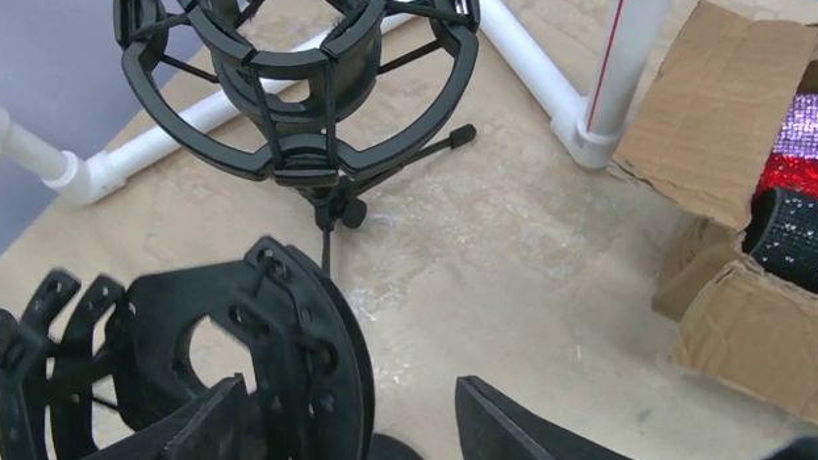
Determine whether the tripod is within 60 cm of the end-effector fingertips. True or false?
true
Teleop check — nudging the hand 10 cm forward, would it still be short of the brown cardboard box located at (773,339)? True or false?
false
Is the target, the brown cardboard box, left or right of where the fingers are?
right
